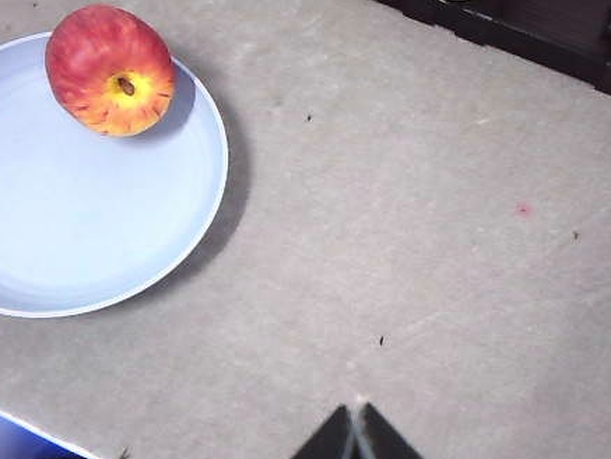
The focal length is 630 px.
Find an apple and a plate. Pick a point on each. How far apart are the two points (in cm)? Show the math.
Apple: pixel (109, 63), depth ~ 35.0 cm
Plate: pixel (37, 216), depth ~ 40.0 cm
Difference in the image plane ~ 10.2 cm
Depth difference = 40.0 - 35.0 = 5.0 cm
Total distance = sqrt(difference in the image plane**2 + depth difference**2) = sqrt(10.2**2 + 5.0**2) = 11.4 cm
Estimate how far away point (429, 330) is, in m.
0.395
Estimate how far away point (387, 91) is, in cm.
44.8
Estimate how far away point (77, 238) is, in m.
0.396
